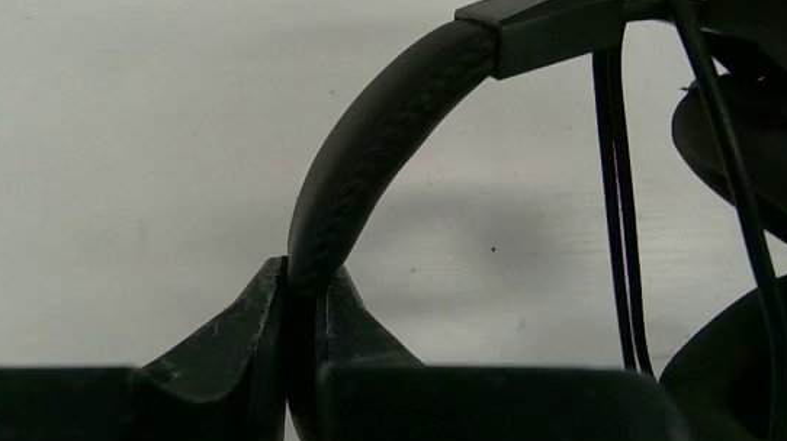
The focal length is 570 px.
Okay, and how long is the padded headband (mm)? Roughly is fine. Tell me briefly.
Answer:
I make the padded headband about 61 mm.
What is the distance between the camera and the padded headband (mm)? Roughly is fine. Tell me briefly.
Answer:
Close to 112 mm.
